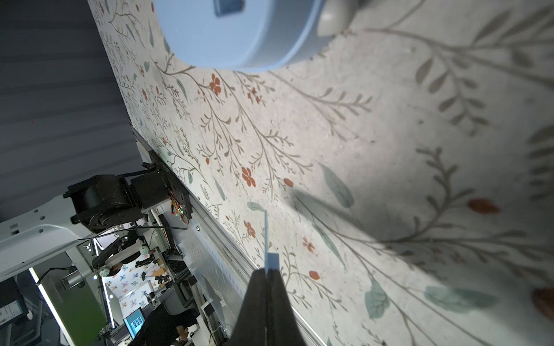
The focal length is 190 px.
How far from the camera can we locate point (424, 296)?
90mm

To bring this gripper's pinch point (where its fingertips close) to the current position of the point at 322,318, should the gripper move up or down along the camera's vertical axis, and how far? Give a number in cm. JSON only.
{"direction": "down", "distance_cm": 6.8}

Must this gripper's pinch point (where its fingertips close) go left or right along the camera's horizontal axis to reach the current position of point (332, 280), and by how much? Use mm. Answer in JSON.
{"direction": "right", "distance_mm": 44}

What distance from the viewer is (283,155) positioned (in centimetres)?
12.7

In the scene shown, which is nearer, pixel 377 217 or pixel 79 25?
pixel 377 217

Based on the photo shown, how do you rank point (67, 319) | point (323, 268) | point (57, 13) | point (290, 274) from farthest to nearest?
point (67, 319) → point (57, 13) → point (290, 274) → point (323, 268)

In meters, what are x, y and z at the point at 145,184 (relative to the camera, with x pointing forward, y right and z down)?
(0.391, -0.248, 0.029)

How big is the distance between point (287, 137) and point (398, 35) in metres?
0.067

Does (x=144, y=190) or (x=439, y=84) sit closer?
(x=439, y=84)

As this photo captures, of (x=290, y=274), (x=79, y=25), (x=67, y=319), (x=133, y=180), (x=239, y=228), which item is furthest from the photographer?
(x=67, y=319)

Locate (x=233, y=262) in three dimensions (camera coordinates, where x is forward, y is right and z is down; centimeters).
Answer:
(29.8, -5.3, 13.3)

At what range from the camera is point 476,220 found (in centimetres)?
6.6

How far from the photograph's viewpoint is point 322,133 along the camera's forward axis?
99 millimetres

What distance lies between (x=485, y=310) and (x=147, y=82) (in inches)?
15.56

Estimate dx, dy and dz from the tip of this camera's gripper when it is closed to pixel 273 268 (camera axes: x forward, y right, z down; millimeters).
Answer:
(3, 2, -4)

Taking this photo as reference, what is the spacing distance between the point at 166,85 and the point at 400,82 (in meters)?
0.254

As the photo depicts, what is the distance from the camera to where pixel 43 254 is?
296 mm

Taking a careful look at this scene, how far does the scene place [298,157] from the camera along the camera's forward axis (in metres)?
0.118

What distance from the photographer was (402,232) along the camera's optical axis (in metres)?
0.087

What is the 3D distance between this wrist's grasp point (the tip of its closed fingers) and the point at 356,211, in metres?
0.055

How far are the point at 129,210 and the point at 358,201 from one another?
1.298 ft

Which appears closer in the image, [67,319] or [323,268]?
[323,268]

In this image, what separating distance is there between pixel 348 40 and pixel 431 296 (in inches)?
4.34

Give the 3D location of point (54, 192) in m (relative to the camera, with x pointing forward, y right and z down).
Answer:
(0.542, -0.600, 0.061)

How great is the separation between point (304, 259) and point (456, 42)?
0.142m

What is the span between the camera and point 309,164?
113mm

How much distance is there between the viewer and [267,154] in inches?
5.49
